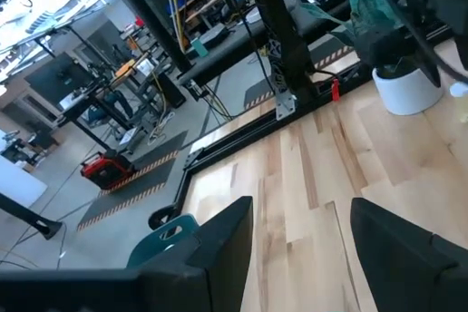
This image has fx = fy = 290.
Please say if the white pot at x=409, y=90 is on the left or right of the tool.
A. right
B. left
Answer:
A
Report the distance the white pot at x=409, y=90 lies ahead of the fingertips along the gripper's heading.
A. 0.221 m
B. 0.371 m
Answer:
B
